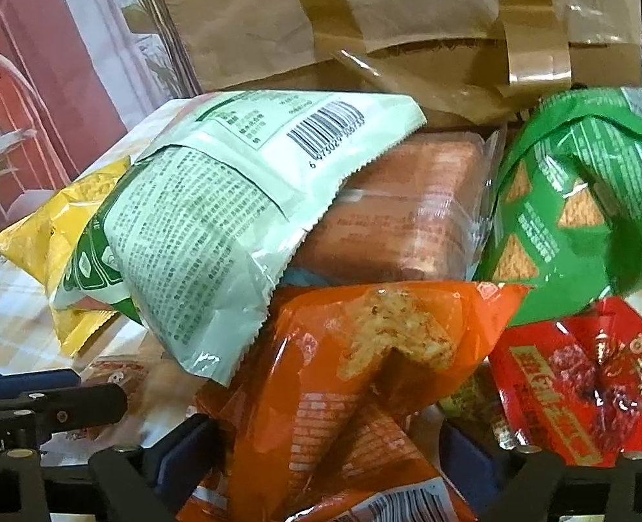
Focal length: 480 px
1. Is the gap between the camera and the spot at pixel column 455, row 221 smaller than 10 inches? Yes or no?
yes
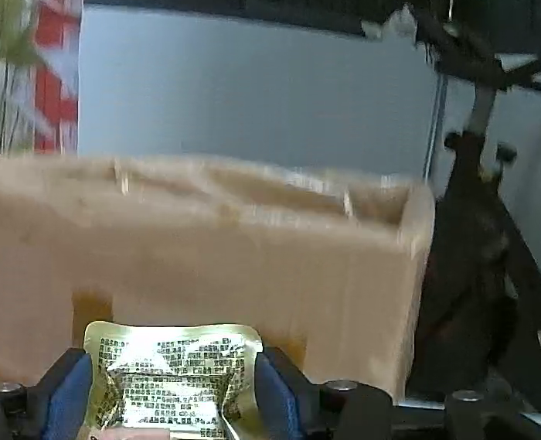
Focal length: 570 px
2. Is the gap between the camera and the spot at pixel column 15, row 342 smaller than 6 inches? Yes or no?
no
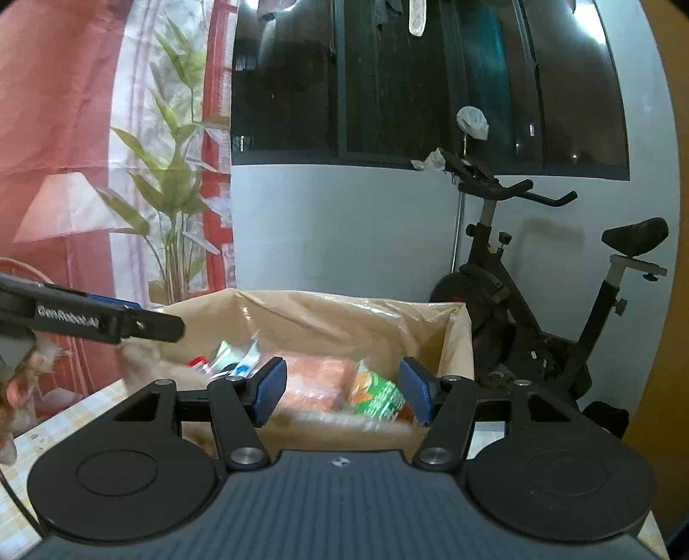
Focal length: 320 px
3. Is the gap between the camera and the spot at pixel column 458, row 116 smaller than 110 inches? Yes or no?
yes
